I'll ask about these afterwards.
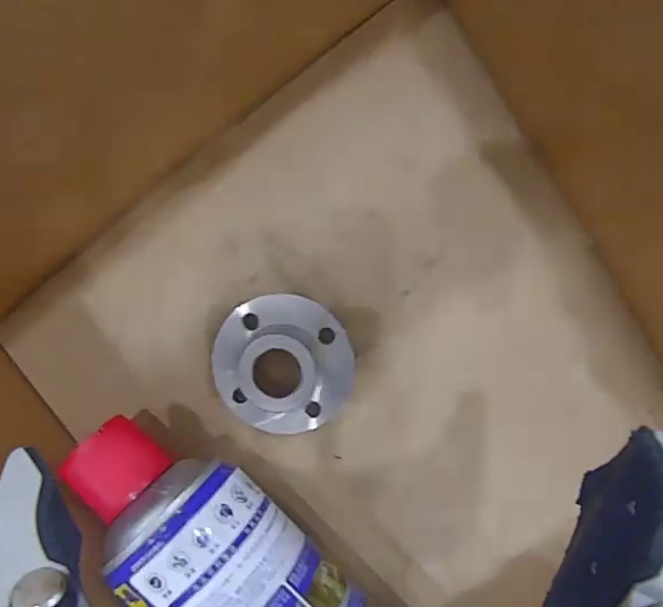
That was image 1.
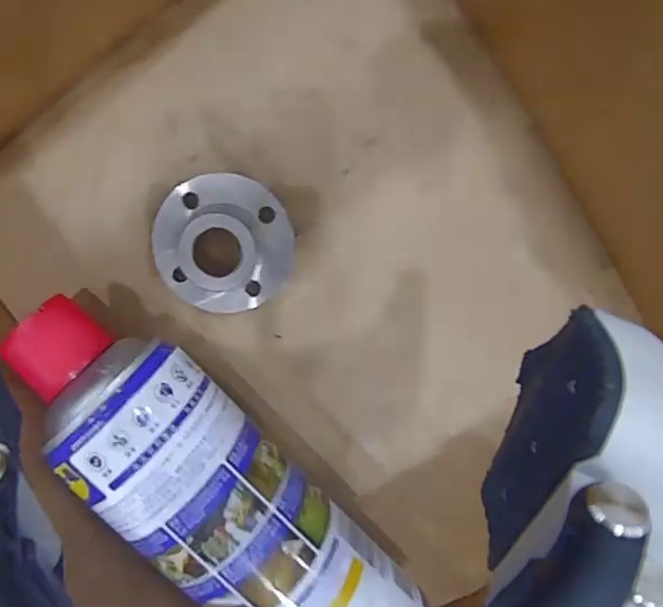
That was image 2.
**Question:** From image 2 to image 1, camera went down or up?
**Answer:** Up.

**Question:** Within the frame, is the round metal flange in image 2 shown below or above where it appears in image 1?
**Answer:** Above.

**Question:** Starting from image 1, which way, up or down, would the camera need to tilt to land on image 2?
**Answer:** Down.

